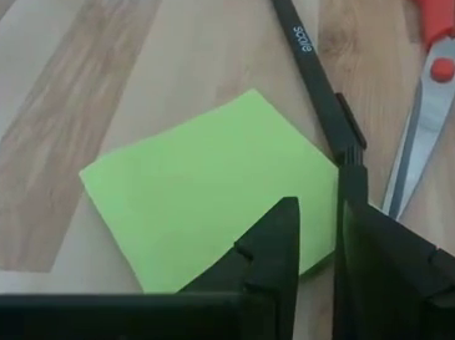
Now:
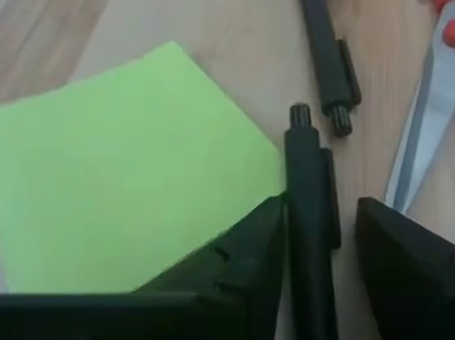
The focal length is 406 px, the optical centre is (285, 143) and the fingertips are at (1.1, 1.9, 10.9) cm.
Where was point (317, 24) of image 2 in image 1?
[314, 81]
